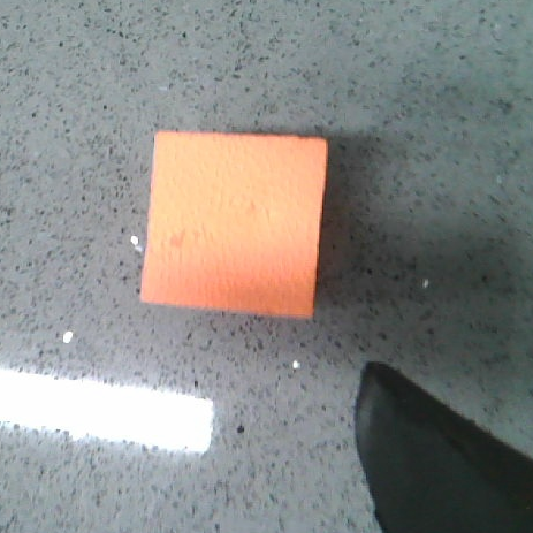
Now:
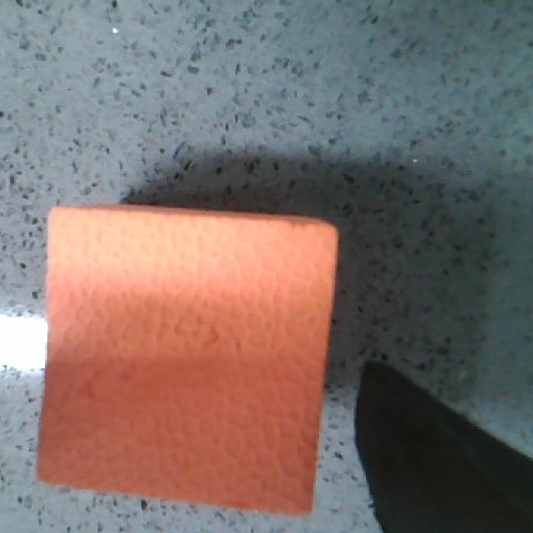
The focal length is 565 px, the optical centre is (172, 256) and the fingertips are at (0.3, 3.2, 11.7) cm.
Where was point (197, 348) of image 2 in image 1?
[242, 214]
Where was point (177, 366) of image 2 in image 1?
[230, 225]
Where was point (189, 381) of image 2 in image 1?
[237, 234]
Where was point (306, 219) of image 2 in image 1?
[308, 136]
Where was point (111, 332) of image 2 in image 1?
[190, 206]
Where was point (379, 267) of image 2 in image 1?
[364, 208]
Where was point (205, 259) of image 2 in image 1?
[248, 160]
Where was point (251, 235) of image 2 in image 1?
[275, 145]
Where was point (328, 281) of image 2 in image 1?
[322, 172]
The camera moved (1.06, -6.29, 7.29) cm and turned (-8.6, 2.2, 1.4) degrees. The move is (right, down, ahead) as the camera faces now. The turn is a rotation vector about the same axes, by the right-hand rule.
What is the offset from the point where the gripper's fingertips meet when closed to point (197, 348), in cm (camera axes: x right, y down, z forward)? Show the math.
Match in image 1: (242, 214)
Lens distortion: small
Corrected for the turn = (242, 214) rotated by (8.6, -2.2, -1.4) degrees = (219, 126)
Shift in y = 126 − 348 = -222 px
Pixels from centre = 126 − 256 = -130 px
Depth = (focal length × move down − pixels from centre × move ahead) ÷ shift = (565 × (-6.29) − (-130) × 7.29) ÷ (-222) = (-3553.85 − (-947.7)) ÷ (-222) = -2606.15 ÷ (-222) = 11.7 cm
Right of the camera = (x − centre x) × depth ÷ focal length = (197 − 172) × 11.7 ÷ 565 = 0.5 cm
Down from the camera = (y − centre y) × depth ÷ focal length = (348 − 256) × 11.7 ÷ 565 = 1.9 cm
From the fingertips = (right, down, depth) − fingertips = (0.5, 1.9, 11.7) − (0.3, 3.2, 11.7) = (0.2, -1.3, 0.0) cm
Between the fingers? maybe
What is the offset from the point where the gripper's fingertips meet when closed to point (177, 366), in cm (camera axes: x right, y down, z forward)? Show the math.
Match in image 1: (230, 225)
Lens distortion: small
Corrected for the turn = (230, 225) rotated by (8.6, -2.2, -1.4) degrees = (207, 138)
Shift in y = 138 − 366 = -228 px
Pixels from centre = 138 − 256 = -118 px
Depth = (focal length × move down − pixels from centre × move ahead) ÷ shift = (565 × (-6.29) − (-118) × 7.29) ÷ (-228) = (-3553.85 − (-860.22)) ÷ (-228) = -2693.63 ÷ (-228) = 11.8 cm
Right of the camera = (x − centre x) × depth ÷ focal length = (177 − 172) × 11.8 ÷ 565 = 0.1 cm
Down from the camera = (y − centre y) × depth ÷ focal length = (366 − 256) × 11.8 ÷ 565 = 2.3 cm
From the fingertips = (right, down, depth) − fingertips = (0.1, 2.3, 11.8) − (0.3, 3.2, 11.7) = (-0.2, -0.9, 0.1) cm
Between the fingers? yes
